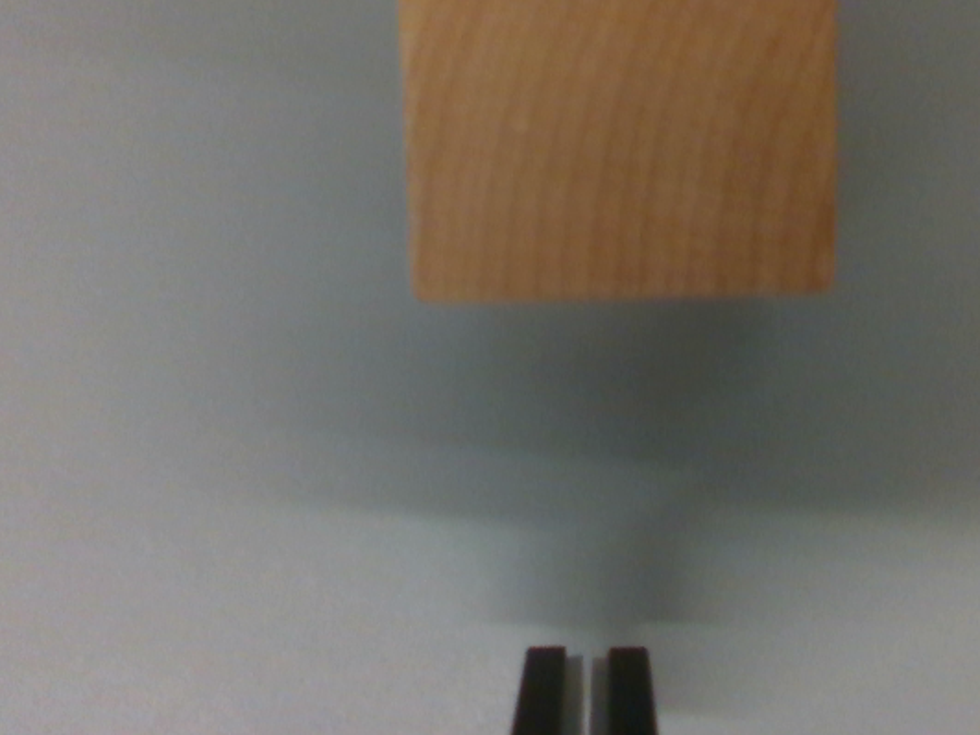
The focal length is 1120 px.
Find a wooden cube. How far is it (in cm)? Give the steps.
Position in the image: (619, 74)
Edge pixels: (403, 82), (835, 69)
Size in pixels = √((835 − 403)² + (82 − 69)²) = 432 px
True size ≈ 4.3 cm
Depth = focal length × true size ÷ size in pixels = 1120 × 4.3 ÷ 432 = 11.1 cm
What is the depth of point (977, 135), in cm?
15.4
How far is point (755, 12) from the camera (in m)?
0.113
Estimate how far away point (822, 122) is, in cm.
11.4
